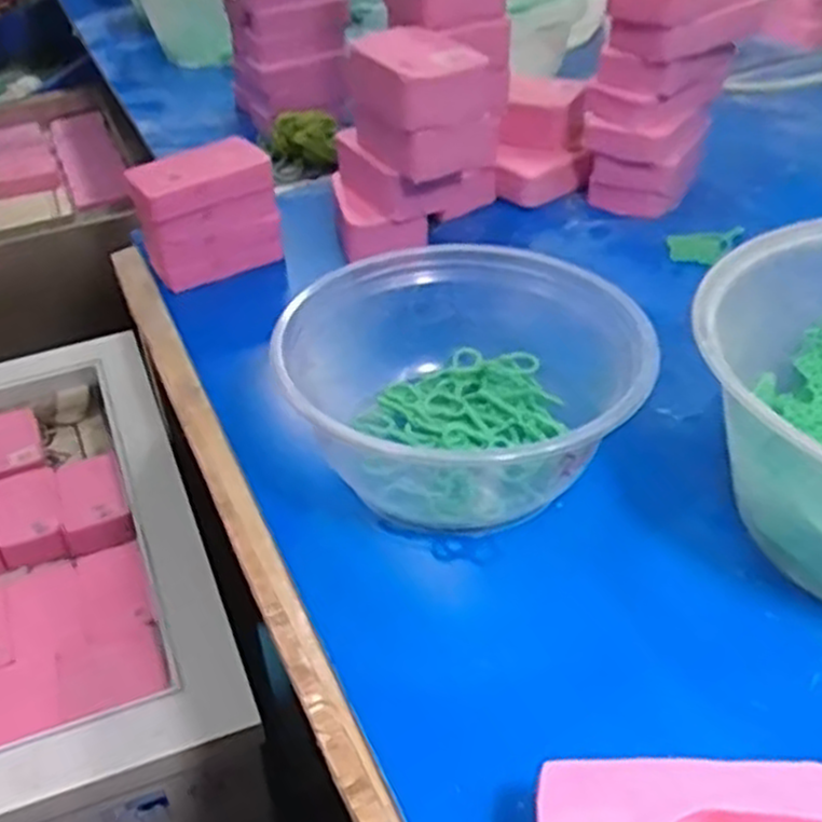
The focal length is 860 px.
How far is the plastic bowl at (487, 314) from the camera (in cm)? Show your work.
Endpoints: (273, 371), (659, 371)
Physical size ≈ 15.3 cm
Apparent size = 659 − 273 = 386 px
Distance from the camera = focal length × physical size ÷ apparent size = 860 × 15.3 ÷ 386 = 34.1 cm
